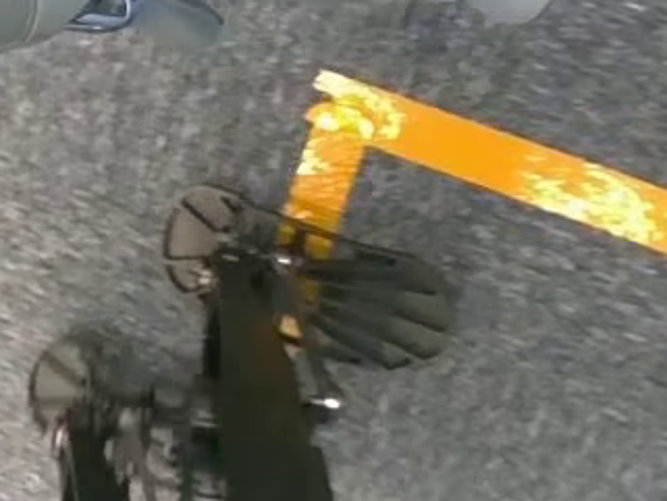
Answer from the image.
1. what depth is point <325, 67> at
From where the picture was taken, point <325, 67> is about 42.7 centimetres away.
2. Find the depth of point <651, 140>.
Measured from the camera, point <651, 140> is 40.4 centimetres away.
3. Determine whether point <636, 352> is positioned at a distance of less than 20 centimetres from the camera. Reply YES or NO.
NO.
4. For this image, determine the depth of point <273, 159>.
Along the camera's viewing axis, point <273, 159> is 44.7 centimetres out.
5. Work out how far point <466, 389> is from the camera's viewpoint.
From where the picture was taken, point <466, 389> is about 46.5 centimetres away.
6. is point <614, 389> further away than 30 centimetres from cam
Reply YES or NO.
YES.
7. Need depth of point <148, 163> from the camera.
The estimated depth of point <148, 163> from the camera is 46.7 centimetres.
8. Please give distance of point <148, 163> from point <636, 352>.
The real-world distance between point <148, 163> and point <636, 352> is approximately 26.3 centimetres.
